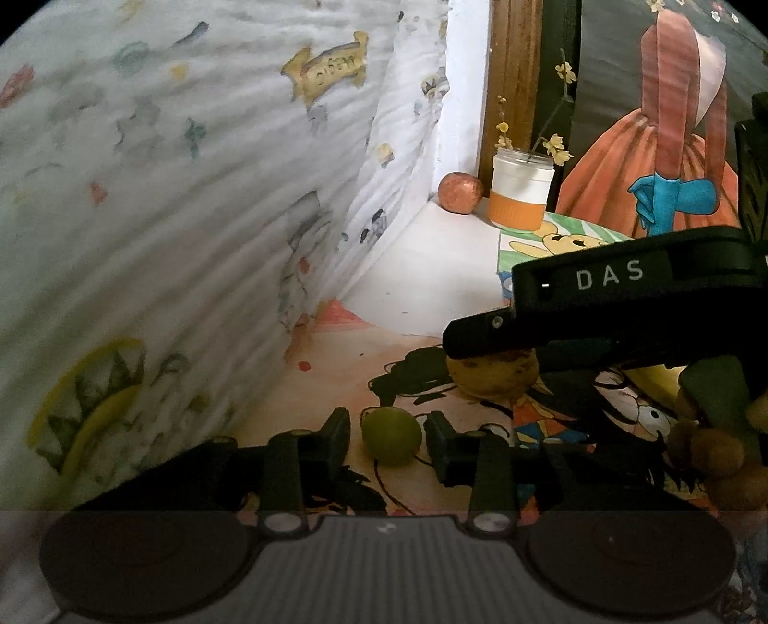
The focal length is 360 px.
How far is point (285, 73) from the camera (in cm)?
9.0
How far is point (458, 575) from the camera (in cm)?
4.6
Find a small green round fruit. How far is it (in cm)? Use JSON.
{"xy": [390, 430], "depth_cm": 15.1}
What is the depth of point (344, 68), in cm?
12.2
